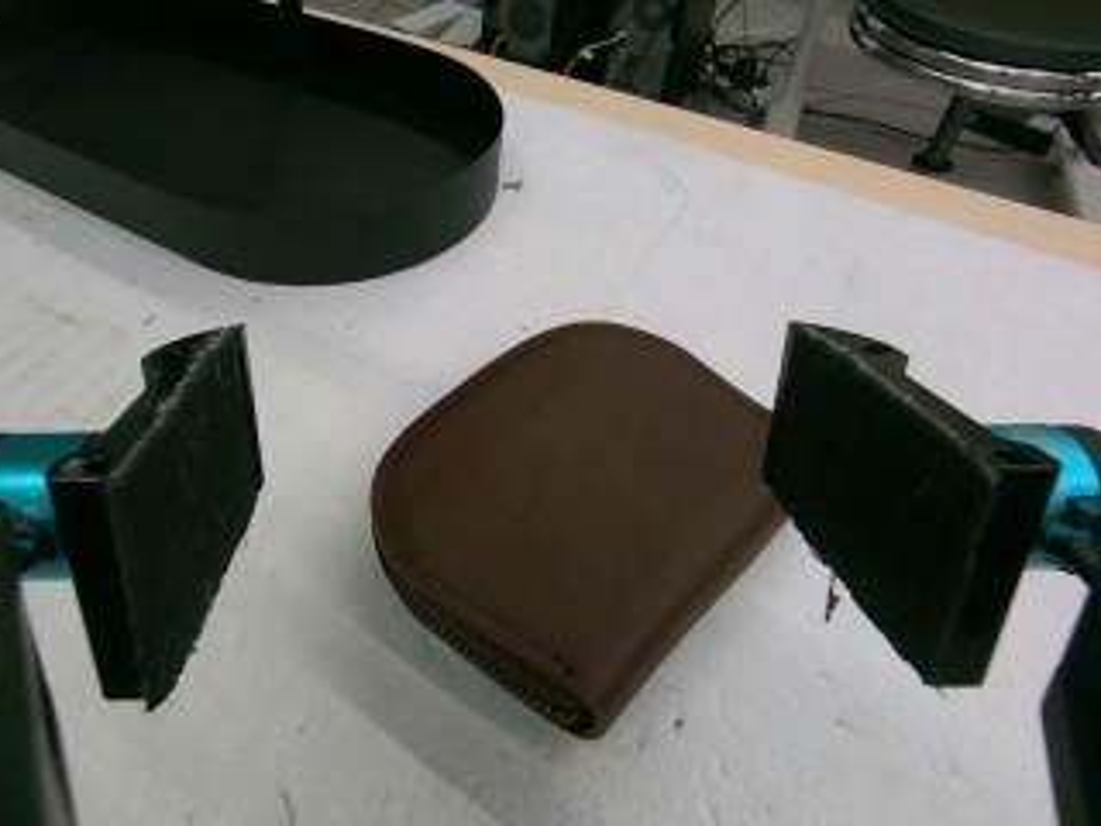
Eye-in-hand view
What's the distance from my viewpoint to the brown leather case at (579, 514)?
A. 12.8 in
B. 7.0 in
B.

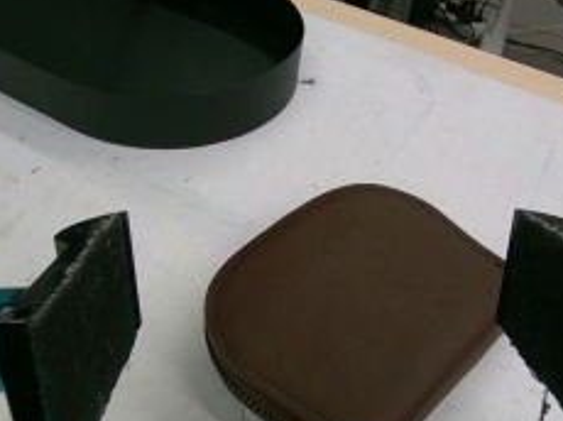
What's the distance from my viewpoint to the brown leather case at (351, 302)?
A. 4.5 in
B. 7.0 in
B.

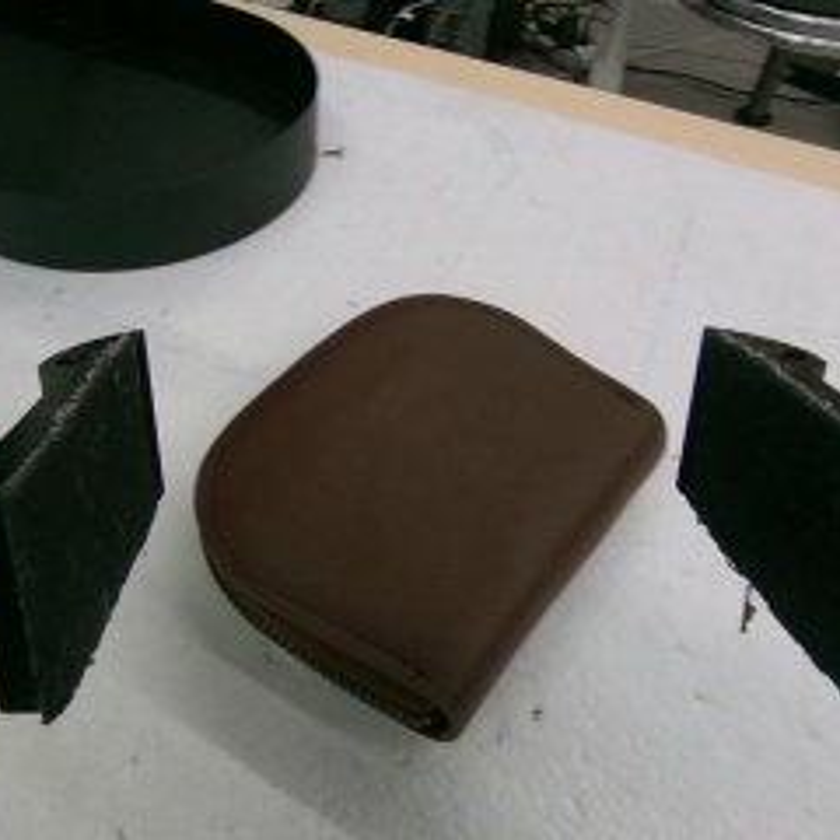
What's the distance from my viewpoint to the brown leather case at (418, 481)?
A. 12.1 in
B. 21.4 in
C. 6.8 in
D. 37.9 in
C.

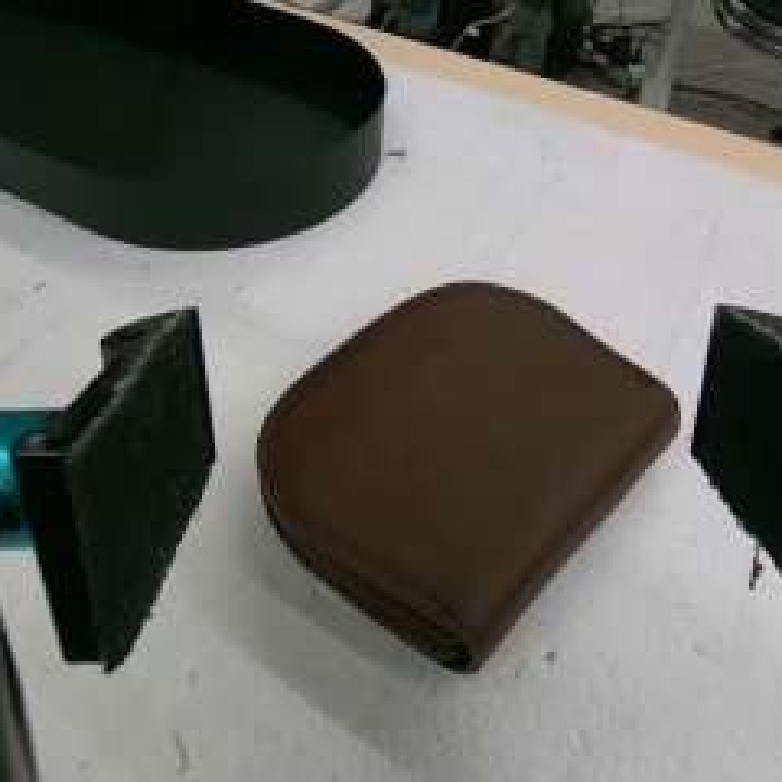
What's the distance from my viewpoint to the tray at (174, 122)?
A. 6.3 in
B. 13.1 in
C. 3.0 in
B.

